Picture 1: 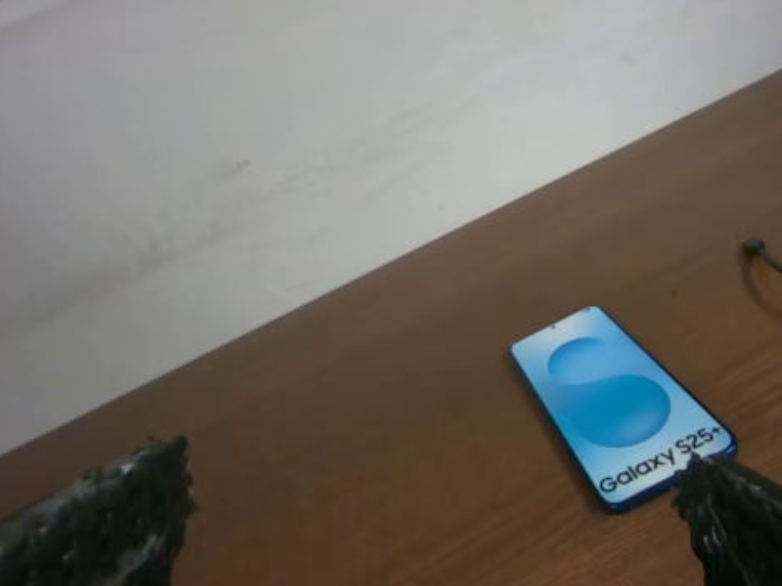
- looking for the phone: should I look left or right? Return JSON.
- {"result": "right"}
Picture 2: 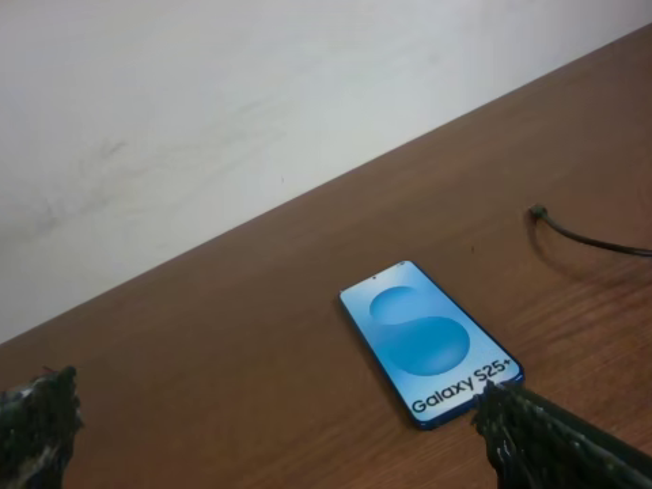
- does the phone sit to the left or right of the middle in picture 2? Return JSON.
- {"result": "right"}
